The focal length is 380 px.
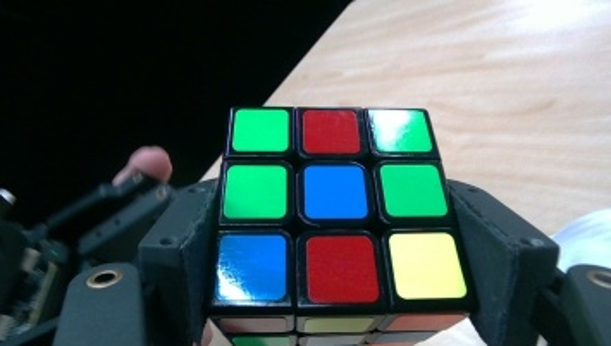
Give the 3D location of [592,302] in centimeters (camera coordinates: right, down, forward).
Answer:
(4.4, 2.0, 5.8)

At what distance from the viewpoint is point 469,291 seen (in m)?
0.08

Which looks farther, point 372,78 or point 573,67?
point 372,78

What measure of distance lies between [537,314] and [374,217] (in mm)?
36

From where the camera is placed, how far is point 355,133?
0.327ft

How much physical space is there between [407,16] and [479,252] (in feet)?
1.49

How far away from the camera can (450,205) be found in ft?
0.30

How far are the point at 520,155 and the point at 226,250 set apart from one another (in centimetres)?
22.8

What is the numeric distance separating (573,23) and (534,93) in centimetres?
7.8

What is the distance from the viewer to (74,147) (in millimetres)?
884

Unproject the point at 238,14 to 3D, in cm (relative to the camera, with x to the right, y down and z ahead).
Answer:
(-19.8, -46.4, 110.3)

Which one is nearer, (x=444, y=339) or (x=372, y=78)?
(x=444, y=339)

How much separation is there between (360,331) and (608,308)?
1.86 inches

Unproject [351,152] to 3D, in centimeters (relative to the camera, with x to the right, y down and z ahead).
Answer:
(1.2, -0.5, 9.6)

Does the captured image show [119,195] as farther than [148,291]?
Yes

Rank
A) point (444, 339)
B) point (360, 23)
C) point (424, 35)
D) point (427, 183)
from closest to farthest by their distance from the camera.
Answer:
point (427, 183) → point (444, 339) → point (424, 35) → point (360, 23)

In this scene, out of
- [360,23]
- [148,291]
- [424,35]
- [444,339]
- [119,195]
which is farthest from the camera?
[360,23]

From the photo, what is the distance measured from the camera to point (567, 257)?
0.17m

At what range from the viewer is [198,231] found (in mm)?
75

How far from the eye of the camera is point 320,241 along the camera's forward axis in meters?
0.08

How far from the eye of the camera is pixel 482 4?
0.39 m

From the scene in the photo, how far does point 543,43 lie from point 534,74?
0.121 feet

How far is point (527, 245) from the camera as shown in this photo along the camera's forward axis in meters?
0.07
